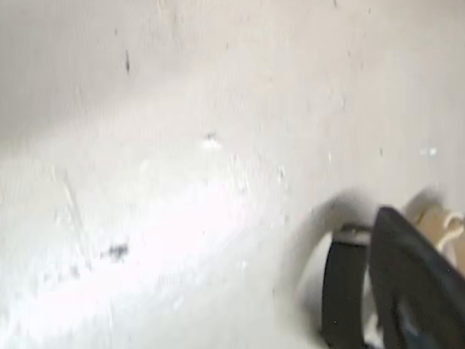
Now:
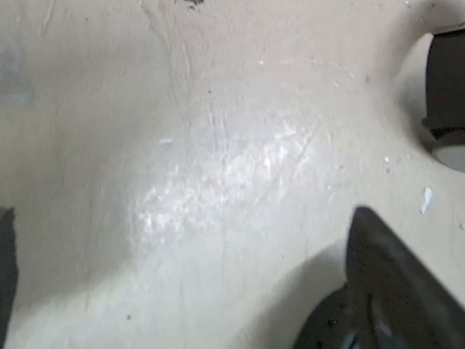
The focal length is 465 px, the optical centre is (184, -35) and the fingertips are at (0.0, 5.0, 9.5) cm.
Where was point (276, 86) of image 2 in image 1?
[190, 317]
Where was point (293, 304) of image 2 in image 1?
out of view
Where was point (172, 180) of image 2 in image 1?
out of view
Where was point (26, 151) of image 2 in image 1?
out of view
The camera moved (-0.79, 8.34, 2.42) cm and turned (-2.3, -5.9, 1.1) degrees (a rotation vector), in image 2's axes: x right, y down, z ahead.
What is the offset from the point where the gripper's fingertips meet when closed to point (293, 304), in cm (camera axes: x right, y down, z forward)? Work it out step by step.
Same point in image 1: out of view, so can't triangulate
Depth by eye ≈ 15.3 cm
Right of the camera ≈ 3.6 cm
Down from the camera ≈ 10.5 cm
Offset = (right, down, depth) − fingertips = (3.6, 10.5, 15.3) − (0.0, 5.0, 9.5) = (3.6, 5.5, 5.8) cm
Between the fingers? no
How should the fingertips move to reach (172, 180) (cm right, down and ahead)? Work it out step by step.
Same point in image 1: out of view, so can't triangulate
Depth by eye ≈ 14.4 cm
Right of the camera ≈ -0.4 cm
Down from the camera ≈ 6.3 cm
Offset = (right, down, depth) − fingertips = (-0.4, 6.3, 14.4) − (0.0, 5.0, 9.5) = (-0.4, 1.3, 4.9) cm
Between the fingers? no
